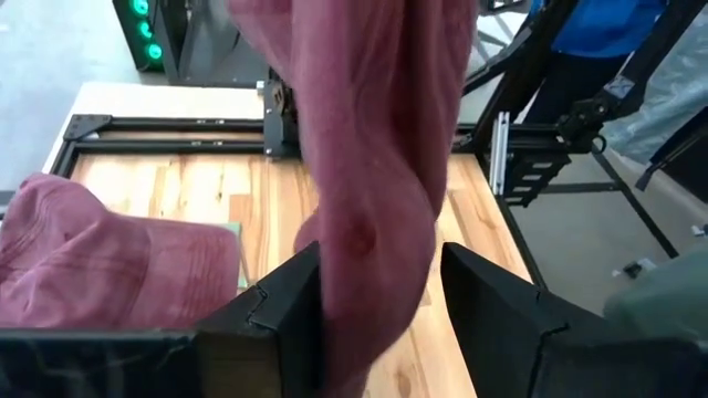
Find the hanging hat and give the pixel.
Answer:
(371, 166)

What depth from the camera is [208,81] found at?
1742 millimetres

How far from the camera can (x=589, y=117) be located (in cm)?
71.4

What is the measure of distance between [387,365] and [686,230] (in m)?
2.315

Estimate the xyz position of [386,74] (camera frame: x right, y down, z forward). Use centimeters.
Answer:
(0.7, -3.1, 8.7)

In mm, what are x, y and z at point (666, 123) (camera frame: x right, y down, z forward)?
(1776, -451, 2028)

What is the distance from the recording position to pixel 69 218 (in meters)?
0.280

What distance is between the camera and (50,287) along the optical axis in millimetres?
251

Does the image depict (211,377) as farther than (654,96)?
No

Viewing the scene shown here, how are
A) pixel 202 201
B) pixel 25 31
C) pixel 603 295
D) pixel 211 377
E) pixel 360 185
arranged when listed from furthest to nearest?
pixel 25 31
pixel 603 295
pixel 202 201
pixel 360 185
pixel 211 377

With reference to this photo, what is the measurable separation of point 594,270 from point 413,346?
1.600 metres

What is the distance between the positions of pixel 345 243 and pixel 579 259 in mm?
1974

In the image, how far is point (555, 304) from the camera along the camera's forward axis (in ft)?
0.221

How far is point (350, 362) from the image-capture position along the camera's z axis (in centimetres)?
9.0

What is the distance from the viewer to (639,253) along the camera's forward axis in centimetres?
180.0

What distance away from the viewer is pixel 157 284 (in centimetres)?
29.2

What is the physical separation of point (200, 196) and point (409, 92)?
55.6 cm

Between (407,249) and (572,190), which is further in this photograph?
(572,190)
